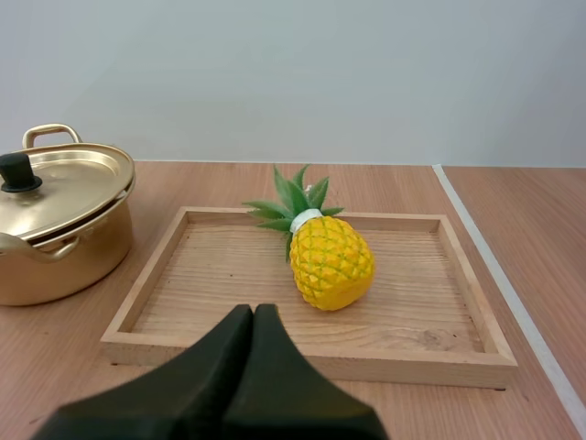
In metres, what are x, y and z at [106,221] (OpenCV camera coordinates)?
(-0.149, -0.001, 0.278)

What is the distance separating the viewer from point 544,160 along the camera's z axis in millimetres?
454

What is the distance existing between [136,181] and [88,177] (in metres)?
0.14

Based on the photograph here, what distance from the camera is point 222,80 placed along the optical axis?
0.42 m

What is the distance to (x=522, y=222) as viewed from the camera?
14.30 inches

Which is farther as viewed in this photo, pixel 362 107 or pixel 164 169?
pixel 164 169

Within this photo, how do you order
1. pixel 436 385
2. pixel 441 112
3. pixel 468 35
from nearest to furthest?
pixel 436 385, pixel 468 35, pixel 441 112

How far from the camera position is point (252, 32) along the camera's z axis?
38.8 centimetres

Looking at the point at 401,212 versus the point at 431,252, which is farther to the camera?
the point at 401,212

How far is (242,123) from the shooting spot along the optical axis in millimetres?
452

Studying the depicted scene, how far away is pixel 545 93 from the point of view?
0.41 metres

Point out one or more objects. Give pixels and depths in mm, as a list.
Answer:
- wooden tray (430, 315): 259 mm
- yellow pineapple (328, 257): 234 mm
- gold pot (57, 225): 245 mm

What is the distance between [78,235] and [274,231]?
0.16 metres

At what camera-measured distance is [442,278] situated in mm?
289

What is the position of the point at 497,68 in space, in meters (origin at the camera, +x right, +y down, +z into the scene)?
(0.225, -0.172, 0.393)

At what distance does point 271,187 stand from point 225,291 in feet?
0.59

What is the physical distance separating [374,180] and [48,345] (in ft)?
1.18

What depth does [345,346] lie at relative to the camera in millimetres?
240
